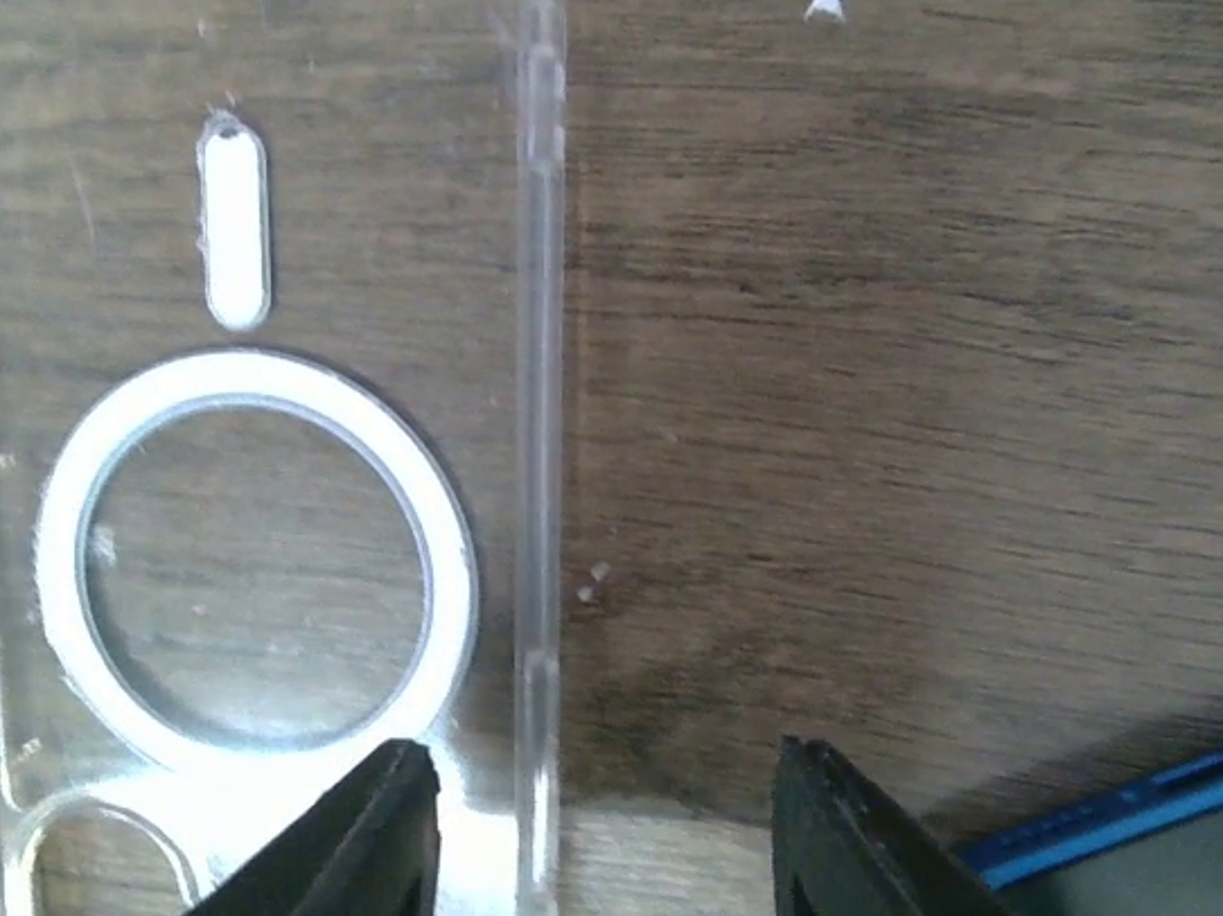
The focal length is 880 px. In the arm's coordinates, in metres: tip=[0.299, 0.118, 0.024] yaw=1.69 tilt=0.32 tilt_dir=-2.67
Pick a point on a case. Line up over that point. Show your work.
Case: at (222, 192)
Going straight down, the gripper lands at: (616, 748)
Error right in the picture ≈ -0.044 m
Error up in the picture ≈ 0.066 m
Picture right, in the arm's axes = (cos(yaw), sin(yaw)) = (cos(1.69), sin(1.69)) = (-0.119, 0.993)
Picture up, in the arm's axes = (-sin(yaw), cos(yaw)) = (-0.993, -0.119)
Move = error right * picture right + error up * picture up = -0.044 * (-0.119, 0.993) + 0.066 * (-0.993, -0.119) = (-0.060, -0.052) m
Target = tip + move = (0.299, 0.118) + (-0.060, -0.052) = (0.239, 0.066) m
Length of the move = sqrt((-0.060)^2 + (-0.052)^2) = 0.079 m
Lined up to begin with (within 0.02 m)? 0.079 >= 0.02, so no
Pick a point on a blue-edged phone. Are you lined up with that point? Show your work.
Blue-edged phone: at (1174, 876)
Going straight down, the gripper lands at: (616, 748)
Error right in the picture ≈ 0.061 m
Error up in the picture ≈ -0.008 m
Picture right, in the arm's axes = (cos(yaw), sin(yaw)) = (cos(1.69), sin(1.69)) = (-0.119, 0.993)
Picture up, in the arm's axes = (-sin(yaw), cos(yaw)) = (-0.993, -0.119)
Move = error right * picture right + error up * picture up = 0.061 * (-0.119, 0.993) + (-0.008) * (-0.993, -0.119) = (0.001, 0.062) m
Target = tip + move = (0.299, 0.118) + (0.001, 0.062) = (0.300, 0.180) m
Length of the move = sqrt(0.001^2 + 0.062^2) = 0.062 m
Lined up (within 0.02 m)? 0.062 >= 0.02, so no
